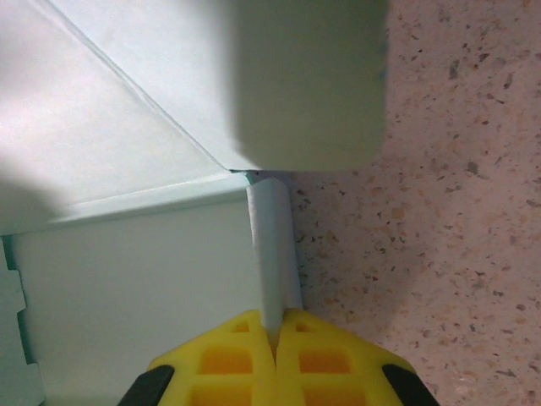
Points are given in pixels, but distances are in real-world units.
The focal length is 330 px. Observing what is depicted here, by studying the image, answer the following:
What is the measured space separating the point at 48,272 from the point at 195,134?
0.324ft

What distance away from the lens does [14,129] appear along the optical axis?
0.443 ft

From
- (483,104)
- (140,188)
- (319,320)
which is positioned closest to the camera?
(319,320)

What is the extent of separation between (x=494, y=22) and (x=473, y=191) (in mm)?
53

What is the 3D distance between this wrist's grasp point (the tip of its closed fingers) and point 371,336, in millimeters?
44

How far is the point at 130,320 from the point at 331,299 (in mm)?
86

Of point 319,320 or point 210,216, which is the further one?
point 210,216

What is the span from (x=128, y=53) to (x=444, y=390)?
16.6cm

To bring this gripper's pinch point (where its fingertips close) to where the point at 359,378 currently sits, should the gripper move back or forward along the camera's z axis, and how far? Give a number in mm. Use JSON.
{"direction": "back", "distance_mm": 33}

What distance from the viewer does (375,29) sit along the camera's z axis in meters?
0.110

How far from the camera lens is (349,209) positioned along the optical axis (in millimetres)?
117

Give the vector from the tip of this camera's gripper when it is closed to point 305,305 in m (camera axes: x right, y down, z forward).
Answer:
(0.011, 0.002, 0.030)

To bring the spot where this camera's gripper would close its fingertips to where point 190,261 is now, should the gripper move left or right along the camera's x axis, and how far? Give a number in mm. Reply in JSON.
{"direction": "left", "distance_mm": 33}

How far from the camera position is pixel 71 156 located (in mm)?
133

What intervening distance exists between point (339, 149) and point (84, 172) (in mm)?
101

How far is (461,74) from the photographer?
0.105 metres

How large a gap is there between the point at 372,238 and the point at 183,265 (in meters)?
0.073

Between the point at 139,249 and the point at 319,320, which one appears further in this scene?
the point at 139,249

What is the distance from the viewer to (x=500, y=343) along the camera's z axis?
0.108 m

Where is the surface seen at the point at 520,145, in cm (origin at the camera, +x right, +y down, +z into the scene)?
(7.8, -1.9, 10.3)

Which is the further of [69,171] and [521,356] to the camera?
[69,171]

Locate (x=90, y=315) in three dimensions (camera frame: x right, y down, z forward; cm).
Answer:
(-8.1, 4.9, 14.7)

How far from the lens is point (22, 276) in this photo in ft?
0.508

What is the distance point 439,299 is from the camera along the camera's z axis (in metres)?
0.112

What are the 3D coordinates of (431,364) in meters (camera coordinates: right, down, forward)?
(0.055, 0.055, 0.114)

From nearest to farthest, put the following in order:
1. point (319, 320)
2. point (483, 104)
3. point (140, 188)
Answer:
point (319, 320) < point (483, 104) < point (140, 188)

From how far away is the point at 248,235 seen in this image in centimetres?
12.2
